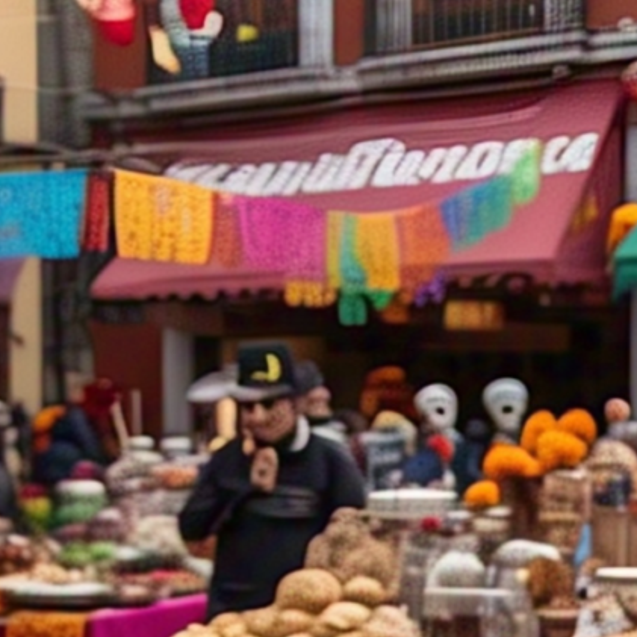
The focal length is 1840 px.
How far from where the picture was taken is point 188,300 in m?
15.6

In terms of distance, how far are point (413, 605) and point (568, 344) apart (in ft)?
34.4

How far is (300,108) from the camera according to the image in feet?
49.5

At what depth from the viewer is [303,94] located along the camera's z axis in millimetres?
14926

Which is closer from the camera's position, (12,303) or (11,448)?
(11,448)

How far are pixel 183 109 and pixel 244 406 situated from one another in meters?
9.51

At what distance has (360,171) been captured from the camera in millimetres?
14364

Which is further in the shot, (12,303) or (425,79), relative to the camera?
(12,303)

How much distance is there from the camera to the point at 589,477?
596 cm

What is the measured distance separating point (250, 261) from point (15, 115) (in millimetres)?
7105

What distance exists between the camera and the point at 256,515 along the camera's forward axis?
643cm

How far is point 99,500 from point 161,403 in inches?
305

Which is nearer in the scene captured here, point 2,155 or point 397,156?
point 397,156

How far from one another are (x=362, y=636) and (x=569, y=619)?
0.61 metres

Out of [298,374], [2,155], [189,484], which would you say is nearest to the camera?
[298,374]

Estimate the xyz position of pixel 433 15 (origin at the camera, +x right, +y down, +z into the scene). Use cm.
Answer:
(75, -198, 1230)

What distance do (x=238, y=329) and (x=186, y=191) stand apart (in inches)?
266

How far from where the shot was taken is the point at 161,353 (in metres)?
17.0

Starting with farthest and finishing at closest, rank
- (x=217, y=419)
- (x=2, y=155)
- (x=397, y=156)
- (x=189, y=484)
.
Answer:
(x=2, y=155)
(x=397, y=156)
(x=217, y=419)
(x=189, y=484)

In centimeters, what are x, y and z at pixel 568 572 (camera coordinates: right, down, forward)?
(76, 77, 557)

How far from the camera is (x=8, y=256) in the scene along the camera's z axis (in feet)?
33.7

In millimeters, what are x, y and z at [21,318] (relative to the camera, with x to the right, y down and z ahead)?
(-3024, -1, 18658)

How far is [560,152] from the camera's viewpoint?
1342 cm
